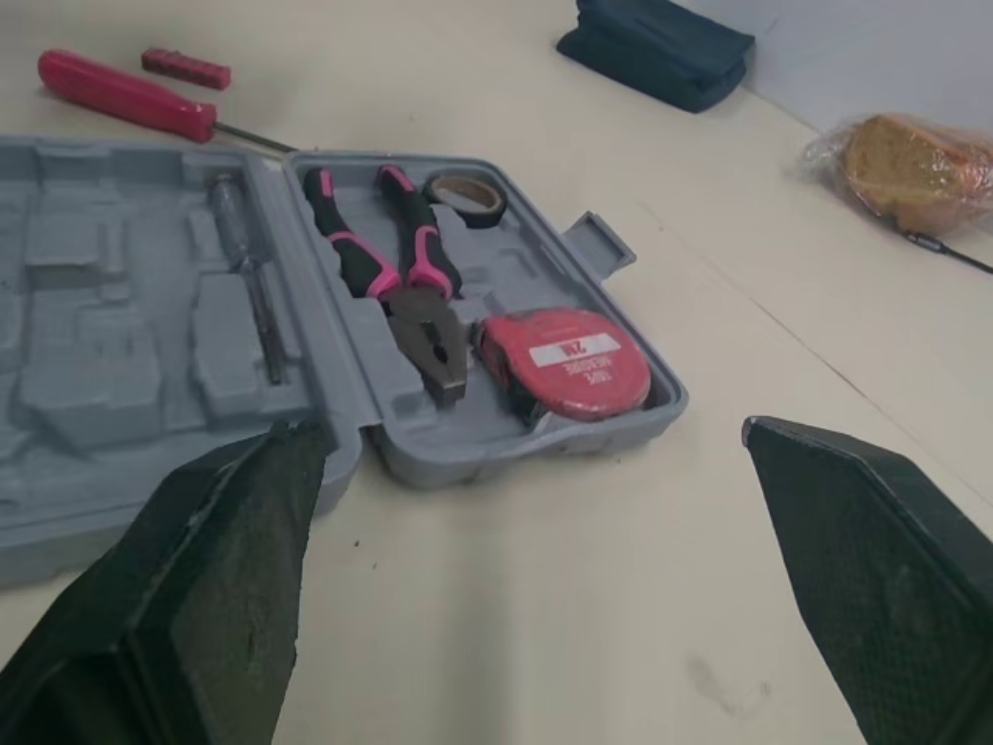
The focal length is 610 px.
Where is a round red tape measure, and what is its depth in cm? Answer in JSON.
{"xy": [563, 360], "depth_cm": 22.4}
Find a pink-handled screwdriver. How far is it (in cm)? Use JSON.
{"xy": [78, 78], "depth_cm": 29.7}
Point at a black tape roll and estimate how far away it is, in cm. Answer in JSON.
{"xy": [477, 200], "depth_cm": 31.9}
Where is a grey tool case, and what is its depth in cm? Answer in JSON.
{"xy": [132, 371], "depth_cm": 18.4}
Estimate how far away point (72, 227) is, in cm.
22.1
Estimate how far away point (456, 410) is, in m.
0.21
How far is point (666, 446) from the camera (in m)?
0.23
